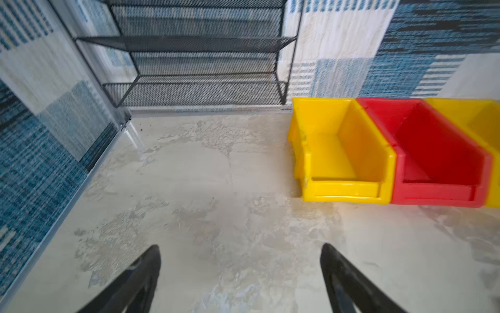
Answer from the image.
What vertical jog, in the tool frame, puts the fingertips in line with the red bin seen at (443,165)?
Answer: down 0.055 meters
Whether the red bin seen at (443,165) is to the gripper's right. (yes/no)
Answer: yes
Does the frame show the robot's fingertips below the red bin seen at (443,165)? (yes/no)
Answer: yes
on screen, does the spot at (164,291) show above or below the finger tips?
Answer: below
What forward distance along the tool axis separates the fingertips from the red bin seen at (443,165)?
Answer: approx. 0.170 meters
